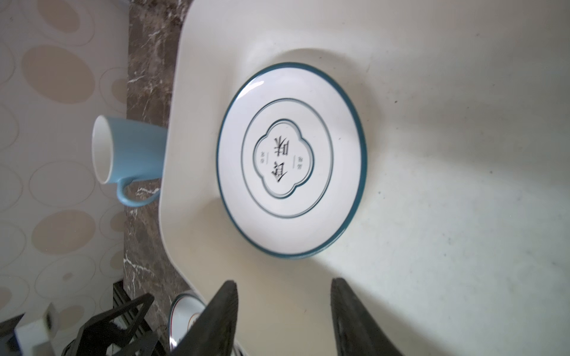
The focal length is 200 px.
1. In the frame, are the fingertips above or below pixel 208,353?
above
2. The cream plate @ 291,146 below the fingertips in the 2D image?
no
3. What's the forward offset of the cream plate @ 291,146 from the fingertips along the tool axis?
131 millimeters
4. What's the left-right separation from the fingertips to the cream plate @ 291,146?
right 9 millimeters
